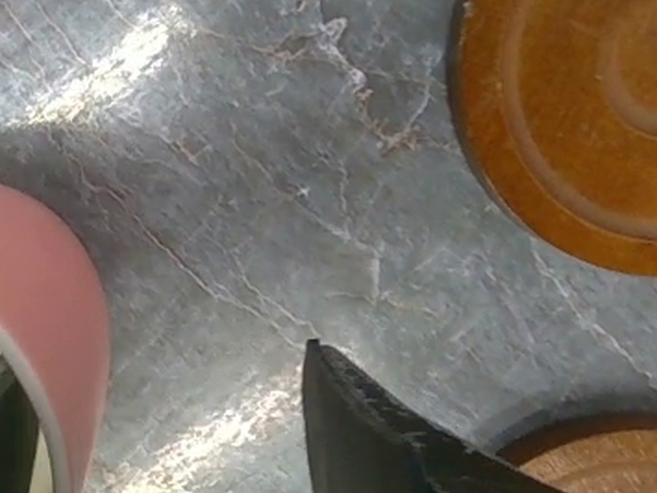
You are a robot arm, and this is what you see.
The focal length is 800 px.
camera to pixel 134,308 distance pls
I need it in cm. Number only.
21.3
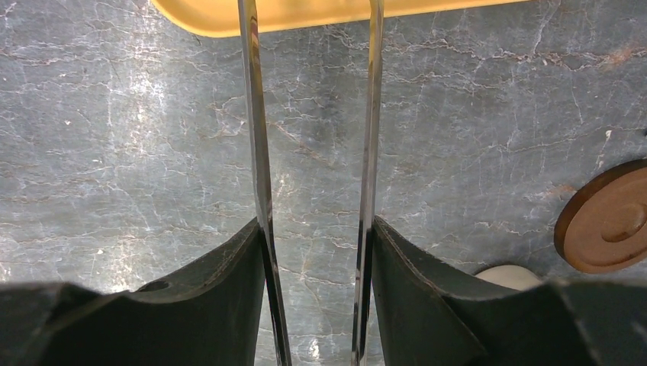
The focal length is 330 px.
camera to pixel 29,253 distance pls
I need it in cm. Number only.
22.9
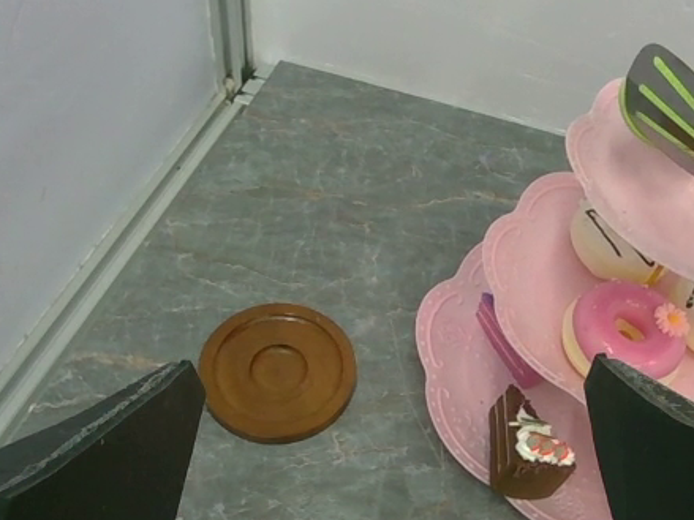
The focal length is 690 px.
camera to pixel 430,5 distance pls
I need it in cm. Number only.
64.5
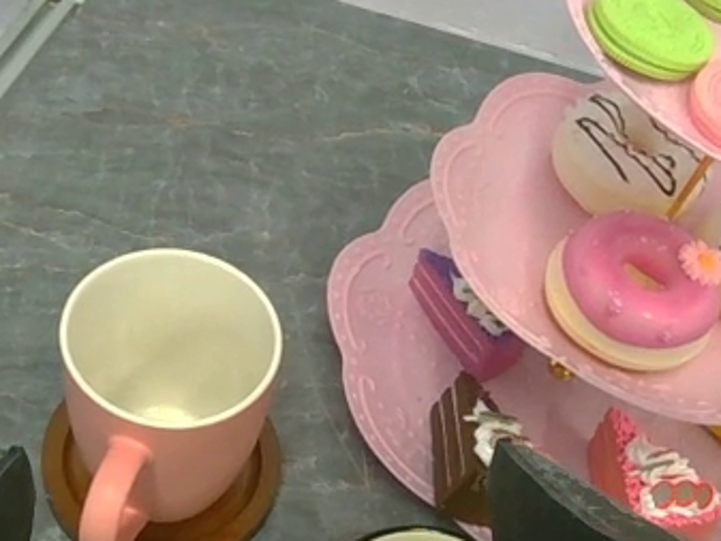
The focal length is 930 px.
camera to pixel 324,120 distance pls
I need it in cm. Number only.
60.8
